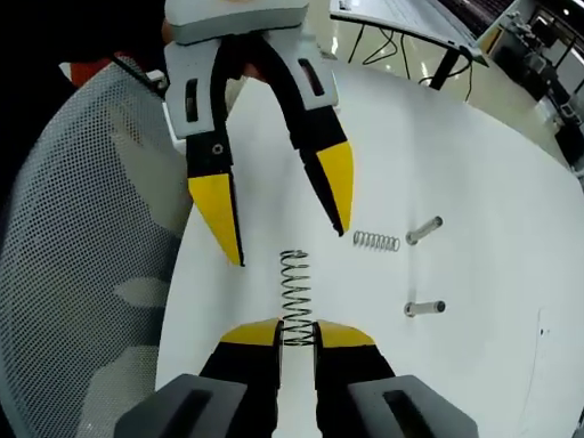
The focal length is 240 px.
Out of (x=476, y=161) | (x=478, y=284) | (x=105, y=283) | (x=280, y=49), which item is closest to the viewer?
(x=280, y=49)

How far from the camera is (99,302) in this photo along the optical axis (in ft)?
0.567

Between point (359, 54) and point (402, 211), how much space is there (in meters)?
1.932

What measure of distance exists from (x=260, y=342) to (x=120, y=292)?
0.205 meters

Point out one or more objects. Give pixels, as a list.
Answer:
- spring [294, 282]

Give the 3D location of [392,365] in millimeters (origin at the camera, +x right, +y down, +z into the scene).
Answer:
(108, 158, 209)

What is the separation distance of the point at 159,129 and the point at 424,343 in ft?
1.252

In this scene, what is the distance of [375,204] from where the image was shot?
0.281 m

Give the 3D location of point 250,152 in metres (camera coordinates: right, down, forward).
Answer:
(-0.054, -0.086, 0.300)

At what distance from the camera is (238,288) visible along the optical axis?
9.26 inches

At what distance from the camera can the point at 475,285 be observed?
246 mm

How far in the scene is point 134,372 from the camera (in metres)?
0.192

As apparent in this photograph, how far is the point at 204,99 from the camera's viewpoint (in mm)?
106

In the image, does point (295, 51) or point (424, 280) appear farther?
point (424, 280)

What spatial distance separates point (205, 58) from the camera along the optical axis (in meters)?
0.103

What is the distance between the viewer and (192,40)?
9.7 centimetres

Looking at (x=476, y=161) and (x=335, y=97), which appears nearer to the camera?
(x=335, y=97)

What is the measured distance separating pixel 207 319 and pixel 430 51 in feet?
9.949
